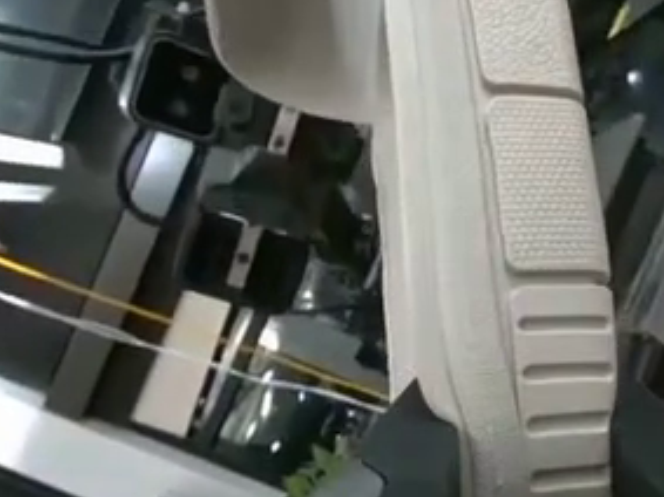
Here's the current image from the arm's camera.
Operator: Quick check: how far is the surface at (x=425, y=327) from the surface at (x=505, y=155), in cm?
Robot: Just about 2.2cm.
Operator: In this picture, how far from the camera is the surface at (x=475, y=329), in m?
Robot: Close to 0.086m.
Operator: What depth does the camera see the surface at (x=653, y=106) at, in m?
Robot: That's 3.740m.
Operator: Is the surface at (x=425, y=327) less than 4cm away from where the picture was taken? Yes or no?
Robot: no
